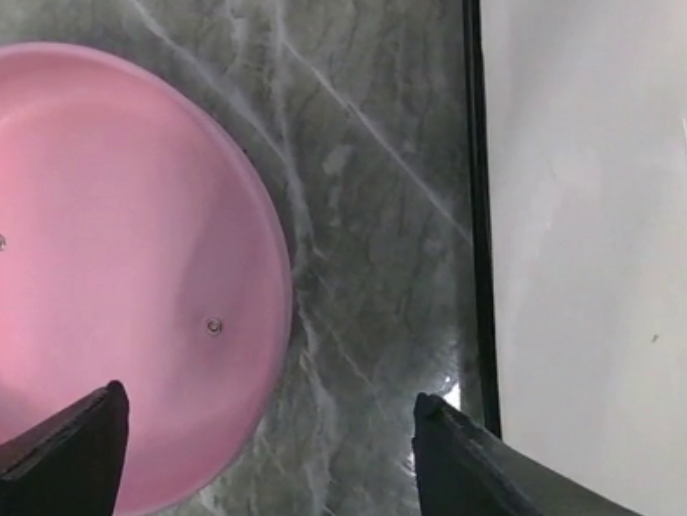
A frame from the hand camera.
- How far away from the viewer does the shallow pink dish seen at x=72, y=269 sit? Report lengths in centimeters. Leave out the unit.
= 17.9
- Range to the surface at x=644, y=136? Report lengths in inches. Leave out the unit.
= 6.6
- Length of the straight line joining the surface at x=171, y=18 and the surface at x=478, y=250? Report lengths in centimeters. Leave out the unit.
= 9.6
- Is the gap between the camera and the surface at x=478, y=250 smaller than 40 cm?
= Yes.
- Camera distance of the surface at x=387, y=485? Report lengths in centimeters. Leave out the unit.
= 19.6
